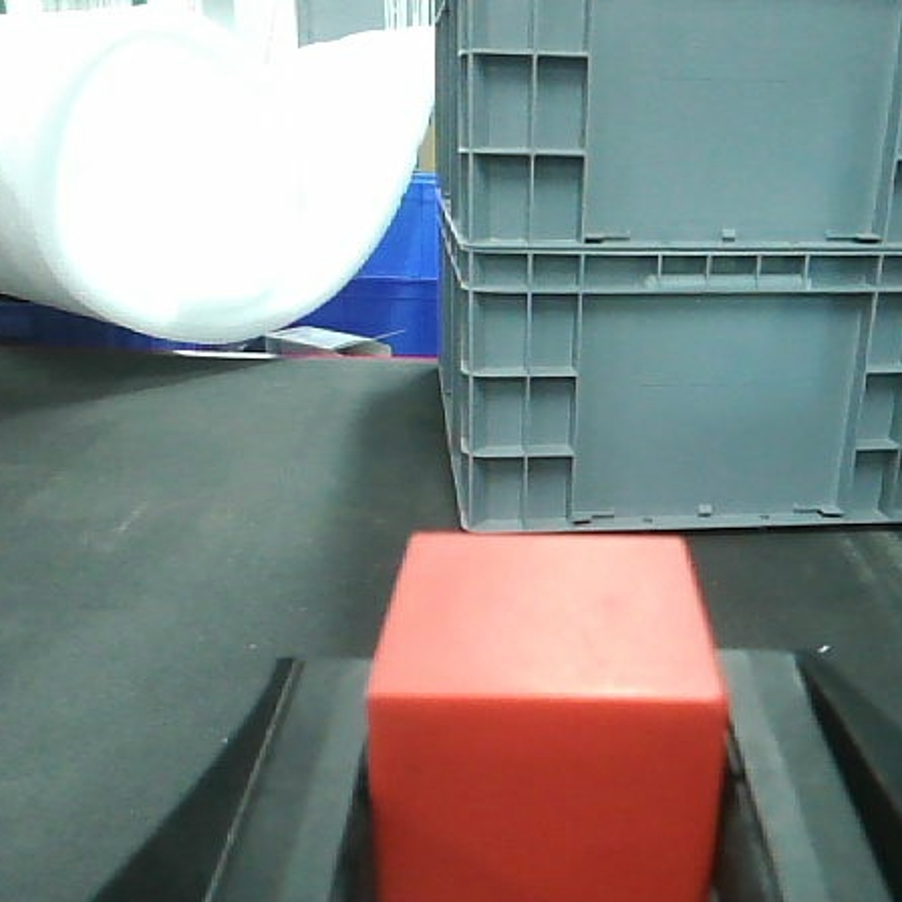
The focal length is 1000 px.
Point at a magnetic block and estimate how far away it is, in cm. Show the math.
Position in the image: (548, 745)
Edges: (368, 746), (725, 750)
Size in the image = sqrt((725 - 368)**2 + (750 - 746)**2) = 357 px
Physical size ~ 3.1 cm
Depth = focal length * physical size / size in the image = 1000 * 3.1 / 357 = 8.7 cm
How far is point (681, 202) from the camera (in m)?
0.726
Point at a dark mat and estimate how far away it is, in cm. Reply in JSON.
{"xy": [131, 605], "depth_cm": 67.1}
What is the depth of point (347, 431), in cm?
104.3
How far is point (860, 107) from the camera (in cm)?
72.0
